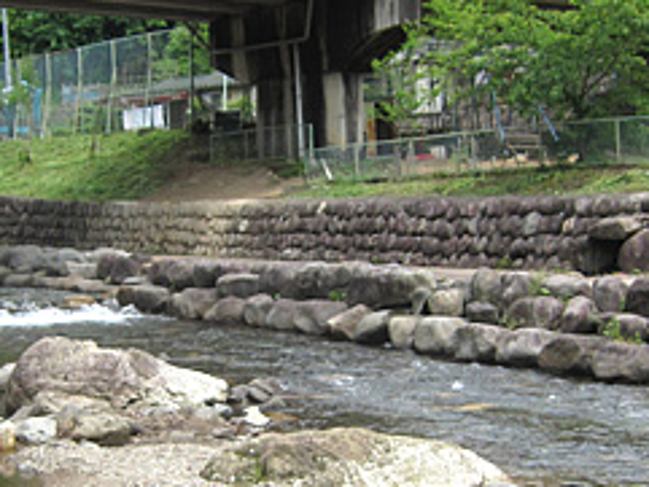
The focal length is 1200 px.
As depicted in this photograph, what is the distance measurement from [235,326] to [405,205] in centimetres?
478

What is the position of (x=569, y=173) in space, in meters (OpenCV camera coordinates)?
(4.87, -1.38, 24.71)

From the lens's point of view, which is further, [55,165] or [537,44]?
[55,165]

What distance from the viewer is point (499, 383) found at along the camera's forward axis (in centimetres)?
1650

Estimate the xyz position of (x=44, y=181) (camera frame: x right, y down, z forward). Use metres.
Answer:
(-9.82, -2.18, 41.78)

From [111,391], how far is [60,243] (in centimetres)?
2341

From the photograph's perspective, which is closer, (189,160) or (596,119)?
(596,119)

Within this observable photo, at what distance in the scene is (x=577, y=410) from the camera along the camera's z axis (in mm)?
14445

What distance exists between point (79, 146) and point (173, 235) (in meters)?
13.9

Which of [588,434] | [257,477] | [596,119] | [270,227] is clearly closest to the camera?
[257,477]

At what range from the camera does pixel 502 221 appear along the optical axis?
23.4 metres

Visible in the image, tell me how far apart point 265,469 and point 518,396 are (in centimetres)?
594

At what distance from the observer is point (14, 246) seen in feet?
116

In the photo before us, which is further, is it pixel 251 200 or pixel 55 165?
pixel 55 165

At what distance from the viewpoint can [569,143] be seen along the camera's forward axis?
25.2m

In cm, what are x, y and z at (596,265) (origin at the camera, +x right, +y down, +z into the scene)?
(474, 40, 2159)

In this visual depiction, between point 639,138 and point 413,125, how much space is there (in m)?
15.4

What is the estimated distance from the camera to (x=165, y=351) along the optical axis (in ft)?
66.3

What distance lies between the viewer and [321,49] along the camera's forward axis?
3637cm

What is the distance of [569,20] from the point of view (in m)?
26.1

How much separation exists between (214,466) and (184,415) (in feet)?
11.1

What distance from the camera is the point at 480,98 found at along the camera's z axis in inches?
1157

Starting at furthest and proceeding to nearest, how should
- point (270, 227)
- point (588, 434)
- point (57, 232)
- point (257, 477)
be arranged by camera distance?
point (57, 232)
point (270, 227)
point (588, 434)
point (257, 477)
